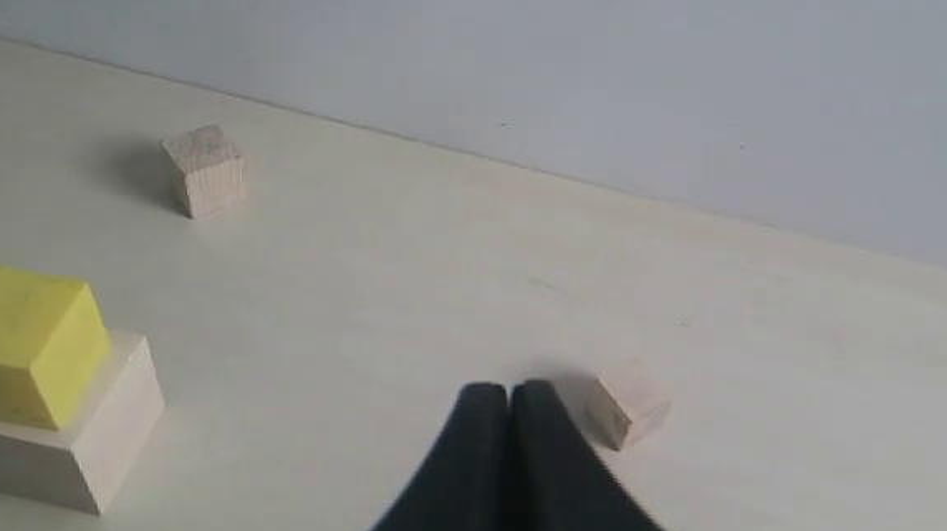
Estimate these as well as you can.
Prompt: Which object lies further away from the lens, the smaller pale wood cube at (x=206, y=157) or the yellow cube at (x=40, y=338)?
Response: Looks like the smaller pale wood cube.

Prompt: Tell me how wide the smaller pale wood cube at (x=206, y=157) is.
Response: That'd be about 6.0cm.

